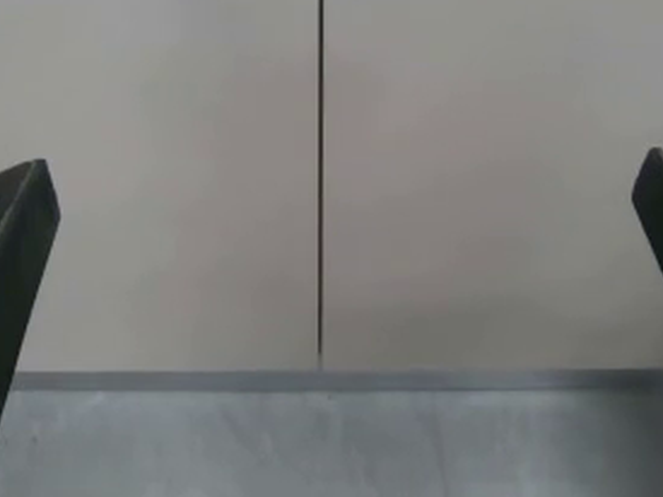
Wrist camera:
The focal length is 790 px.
Is pixel (128, 30) less than 0.2 m away from where the picture was taken?

No

quick check: pixel (452, 392) or pixel (661, 104) closer to cam?

Pixel (661, 104)

Is pixel (480, 317) more remote from the camera than pixel (461, 32)?

Yes

